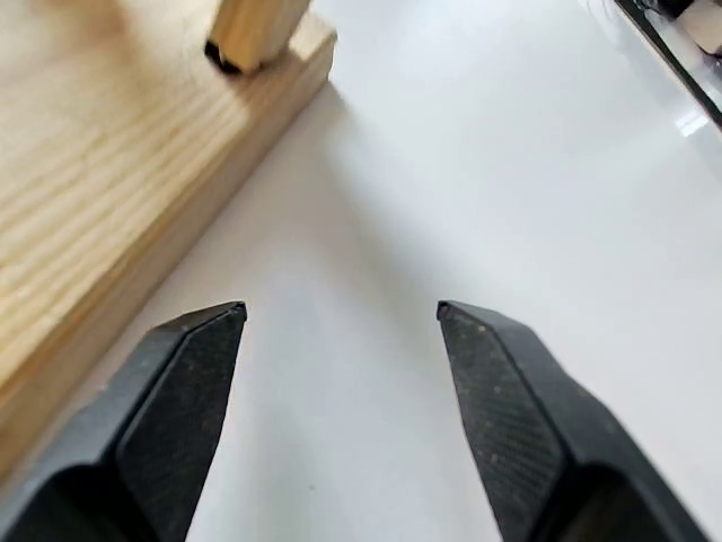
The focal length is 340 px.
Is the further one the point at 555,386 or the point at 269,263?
the point at 269,263

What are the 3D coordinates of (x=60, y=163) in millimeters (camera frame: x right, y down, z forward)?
(-83, -36, 96)

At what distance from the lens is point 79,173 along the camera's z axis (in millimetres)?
97

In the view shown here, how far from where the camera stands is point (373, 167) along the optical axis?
169 millimetres

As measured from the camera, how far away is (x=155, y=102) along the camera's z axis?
0.114 metres

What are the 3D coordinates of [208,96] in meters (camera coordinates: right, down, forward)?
(-0.053, -0.069, 0.123)

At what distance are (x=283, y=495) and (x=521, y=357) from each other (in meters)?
0.080

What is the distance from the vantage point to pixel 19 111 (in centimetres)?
9.7

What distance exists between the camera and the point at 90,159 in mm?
99

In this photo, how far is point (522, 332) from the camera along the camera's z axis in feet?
0.227

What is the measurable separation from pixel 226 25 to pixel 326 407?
5.40 inches

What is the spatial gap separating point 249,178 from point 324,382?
0.089m

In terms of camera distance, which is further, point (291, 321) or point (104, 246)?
point (291, 321)

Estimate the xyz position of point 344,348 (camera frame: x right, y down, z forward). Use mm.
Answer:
(-4, 21, 125)

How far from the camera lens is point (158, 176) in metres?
0.105

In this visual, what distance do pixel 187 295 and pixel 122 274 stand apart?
24mm

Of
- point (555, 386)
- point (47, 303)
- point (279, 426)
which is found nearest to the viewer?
point (555, 386)

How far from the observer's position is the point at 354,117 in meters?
0.178

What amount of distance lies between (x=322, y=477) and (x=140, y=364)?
69 mm

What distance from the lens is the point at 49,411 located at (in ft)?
0.297

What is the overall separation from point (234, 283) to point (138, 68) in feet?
0.261

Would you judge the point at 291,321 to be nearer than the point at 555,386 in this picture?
No

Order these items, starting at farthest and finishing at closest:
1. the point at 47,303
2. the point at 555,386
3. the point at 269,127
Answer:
the point at 269,127, the point at 47,303, the point at 555,386
